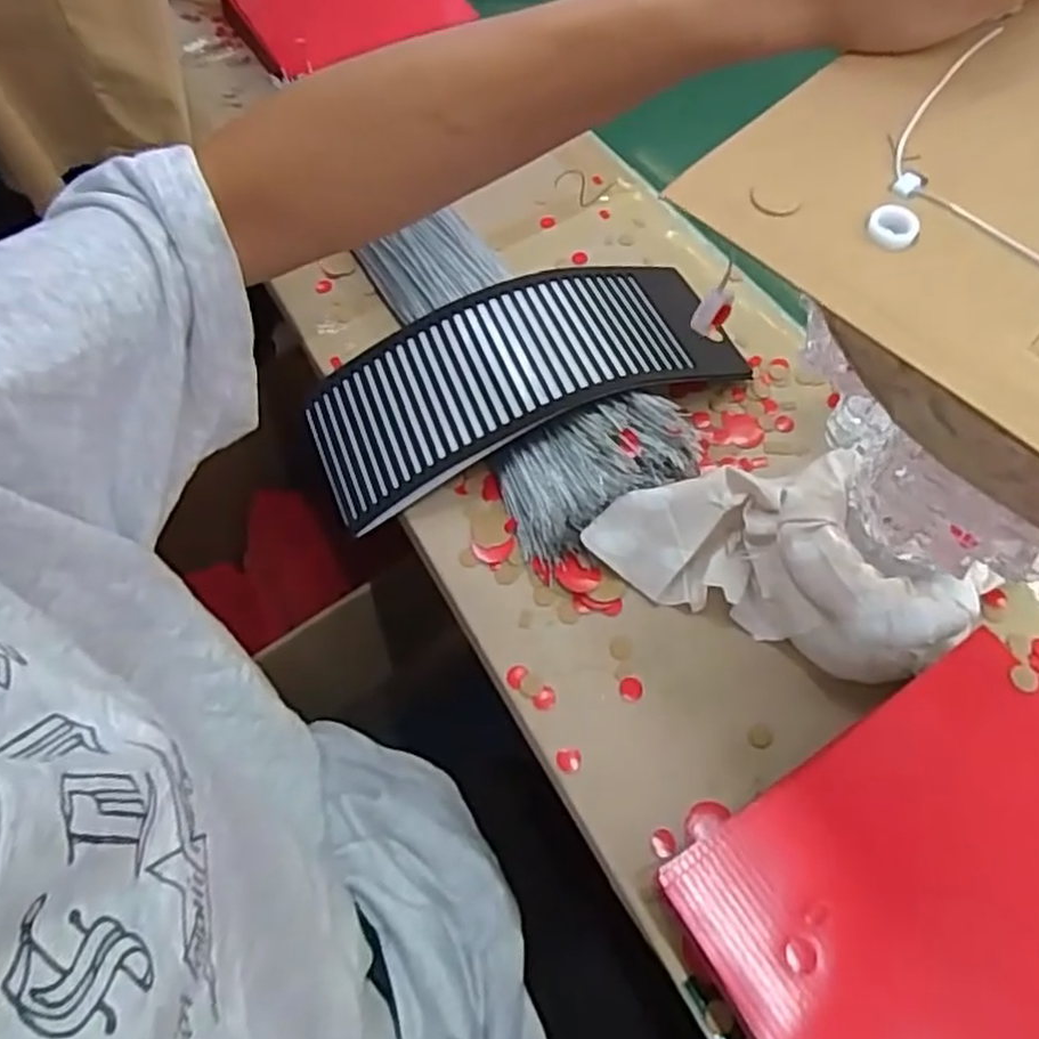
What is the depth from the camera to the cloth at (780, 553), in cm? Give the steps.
Edges: (630, 494), (966, 631)
True size parallel to the image plane ≈ 22.4 cm
Size in pixels = √((966 − 630)² + (631 − 494)²) = 363 px
Focal length ≈ 790 px
Distance from the camera = focal length × true size / size in pixels = 790 × 22.4 / 363 = 48.7 cm
